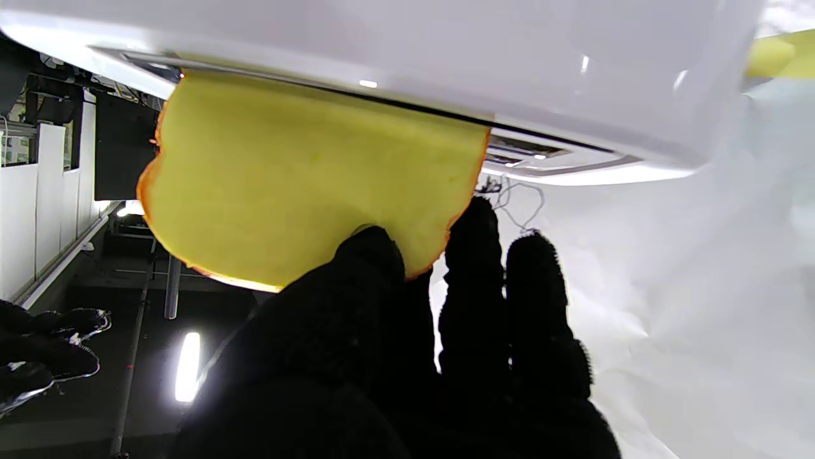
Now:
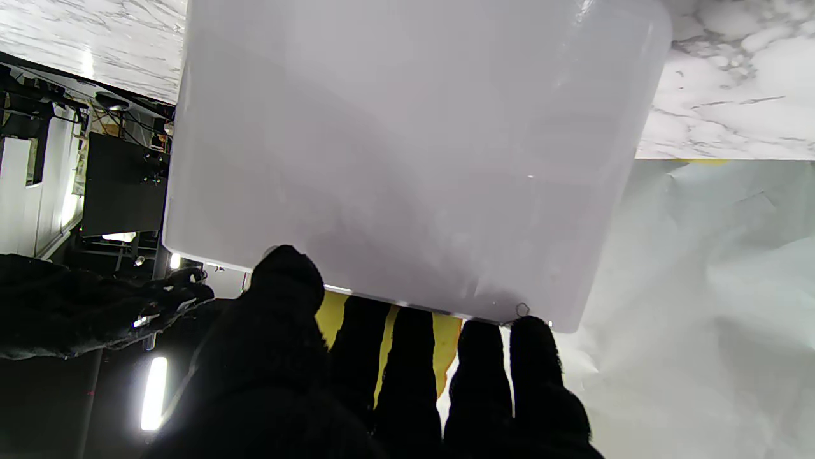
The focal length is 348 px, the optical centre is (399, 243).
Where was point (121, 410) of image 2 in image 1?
[158, 382]
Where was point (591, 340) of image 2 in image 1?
[641, 300]
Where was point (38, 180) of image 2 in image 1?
[75, 165]
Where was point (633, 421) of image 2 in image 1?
[691, 390]
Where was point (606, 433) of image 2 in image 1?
[655, 405]
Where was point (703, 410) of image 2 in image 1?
[783, 376]
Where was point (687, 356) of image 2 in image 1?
[762, 314]
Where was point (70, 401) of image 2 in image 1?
[112, 374]
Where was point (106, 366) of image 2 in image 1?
[144, 342]
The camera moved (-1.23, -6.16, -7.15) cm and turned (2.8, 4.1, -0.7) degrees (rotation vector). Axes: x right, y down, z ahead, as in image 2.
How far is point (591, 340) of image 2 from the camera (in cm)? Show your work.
Match in image 1: (641, 300)
Lens distortion: small
Corrected for the turn = (641, 300) rotated by (-2.8, -4.1, 0.7) degrees = (607, 317)
Disparity in y = 317 - 340 = -23 px
Pixels from centre = 317 - 243 = 74 px
Depth = (focal length · move down - pixels from centre · move ahead) / disparity = (348 · (-6.16) - 74 · (-7.15)) / (-23) = (-2143.68 - (-529.1)) / (-23) = -1614.58 / (-23) = 70.2 cm
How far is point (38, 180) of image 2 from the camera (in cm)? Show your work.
Match in image 1: (75, 165)
Lens distortion: small
Corrected for the turn = (75, 165) rotated by (-2.8, -4.1, 0.7) degrees = (30, 173)
Disparity in x = 30 - 38 = -8 px, too small to triangulate
Estimated depth ≈ 450.1 cm
